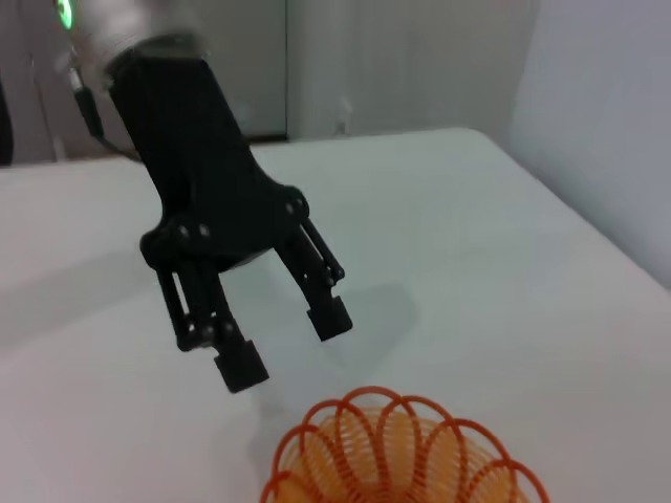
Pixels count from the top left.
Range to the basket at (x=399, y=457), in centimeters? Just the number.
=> 33.7
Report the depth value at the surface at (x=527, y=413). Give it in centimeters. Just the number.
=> 42.1
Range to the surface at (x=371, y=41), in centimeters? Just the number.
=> 120.6
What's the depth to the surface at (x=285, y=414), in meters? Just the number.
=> 0.404
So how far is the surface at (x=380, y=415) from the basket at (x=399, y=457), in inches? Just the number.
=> 0.9
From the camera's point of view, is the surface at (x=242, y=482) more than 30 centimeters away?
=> yes
